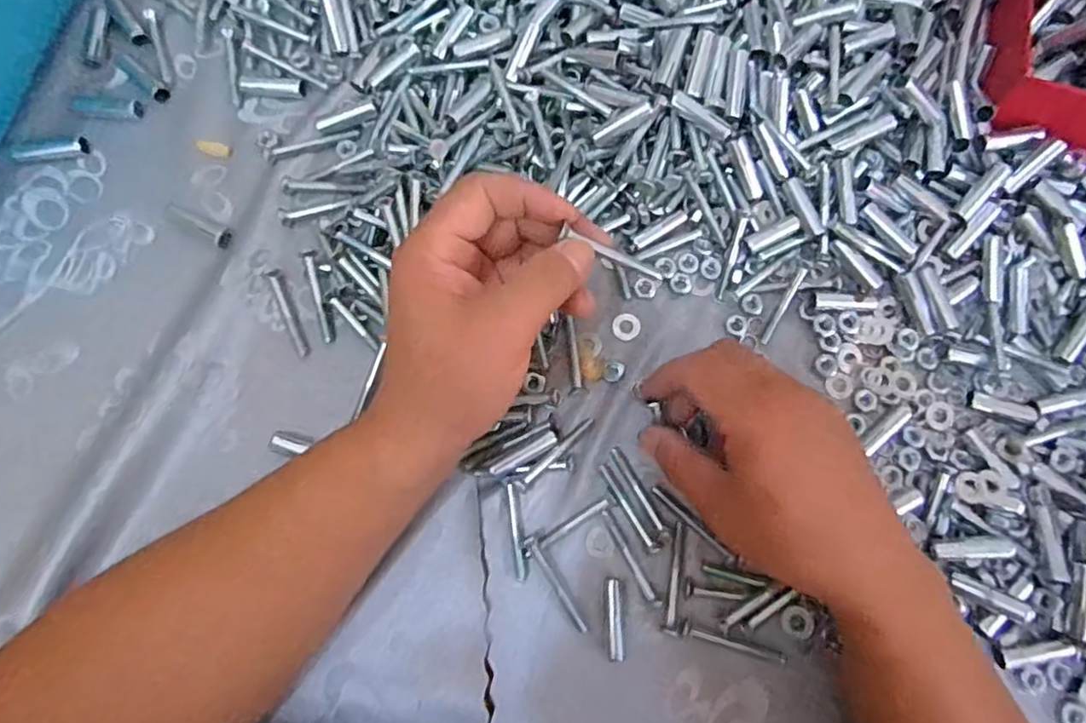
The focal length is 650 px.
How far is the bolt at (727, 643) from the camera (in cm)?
33.8
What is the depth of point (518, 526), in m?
0.347
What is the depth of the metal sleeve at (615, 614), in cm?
33.9
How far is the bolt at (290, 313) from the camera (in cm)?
38.0
